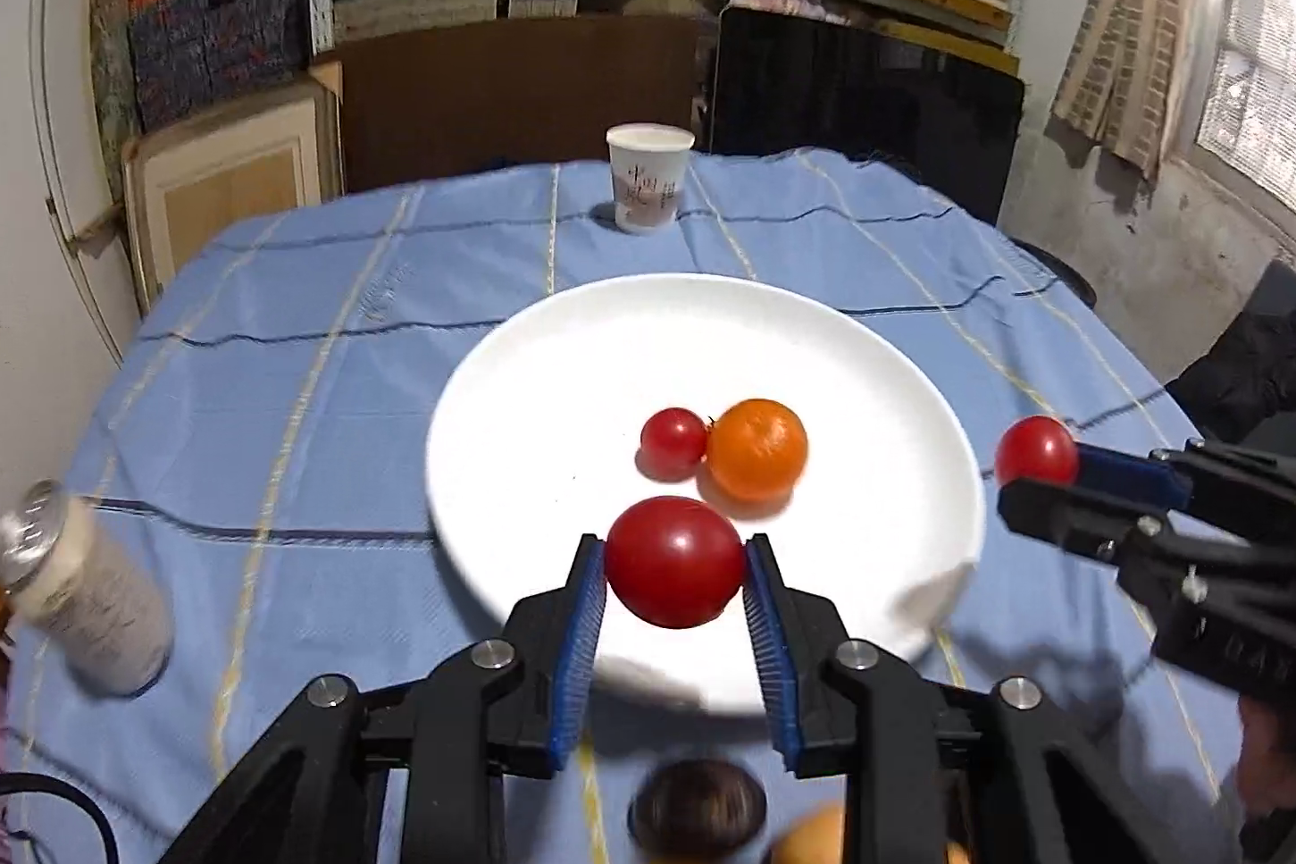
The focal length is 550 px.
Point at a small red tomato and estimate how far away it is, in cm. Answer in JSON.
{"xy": [672, 555], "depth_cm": 10.9}
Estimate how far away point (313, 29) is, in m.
0.803
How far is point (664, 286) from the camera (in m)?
0.327
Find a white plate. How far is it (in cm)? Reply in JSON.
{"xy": [533, 438], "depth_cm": 25.9}
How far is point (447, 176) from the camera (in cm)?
109.6
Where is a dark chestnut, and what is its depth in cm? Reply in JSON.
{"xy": [697, 809], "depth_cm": 14.0}
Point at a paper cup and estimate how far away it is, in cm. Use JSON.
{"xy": [647, 155], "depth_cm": 39.8}
